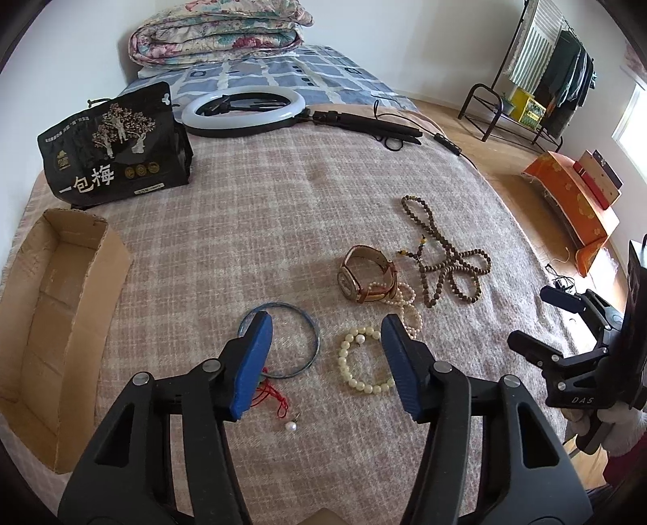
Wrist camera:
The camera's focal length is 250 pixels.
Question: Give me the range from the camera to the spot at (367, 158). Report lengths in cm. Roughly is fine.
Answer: 38 cm

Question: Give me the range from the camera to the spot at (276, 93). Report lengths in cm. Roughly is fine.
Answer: 48 cm

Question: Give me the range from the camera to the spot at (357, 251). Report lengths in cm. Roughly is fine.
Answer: 26 cm

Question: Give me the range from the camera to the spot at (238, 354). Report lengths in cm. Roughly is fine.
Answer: 8 cm

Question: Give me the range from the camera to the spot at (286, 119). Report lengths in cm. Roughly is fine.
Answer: 38 cm

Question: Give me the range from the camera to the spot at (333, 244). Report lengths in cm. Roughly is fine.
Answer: 27 cm

